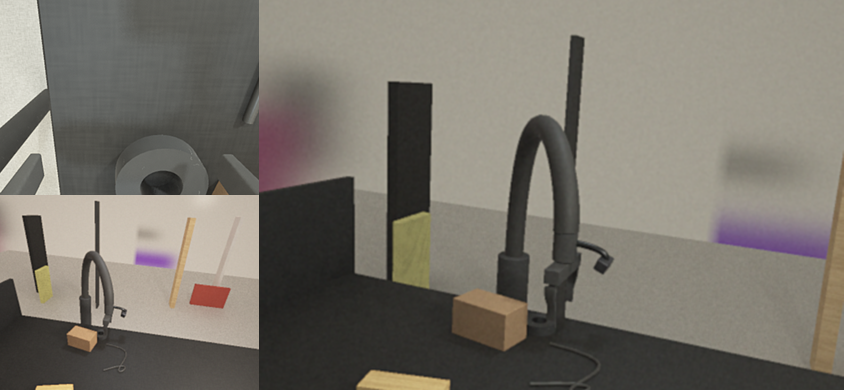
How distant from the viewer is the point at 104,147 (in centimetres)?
15.7

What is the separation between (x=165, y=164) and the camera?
0.466 ft

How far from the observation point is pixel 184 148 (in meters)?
0.15

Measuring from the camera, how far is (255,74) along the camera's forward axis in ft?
0.48

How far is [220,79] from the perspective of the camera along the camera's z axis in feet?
0.47

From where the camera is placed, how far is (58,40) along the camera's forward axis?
0.426 ft

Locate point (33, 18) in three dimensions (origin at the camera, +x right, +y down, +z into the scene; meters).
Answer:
(-0.435, -0.351, 0.913)

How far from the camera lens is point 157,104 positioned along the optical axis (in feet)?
0.48

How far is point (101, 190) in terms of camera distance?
17.1 centimetres

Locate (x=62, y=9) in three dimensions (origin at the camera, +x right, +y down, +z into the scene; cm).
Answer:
(-4.1, -5.3, 12.4)

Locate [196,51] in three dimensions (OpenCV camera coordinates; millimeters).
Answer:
(43, -29, 138)

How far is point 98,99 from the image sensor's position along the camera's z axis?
0.14 m
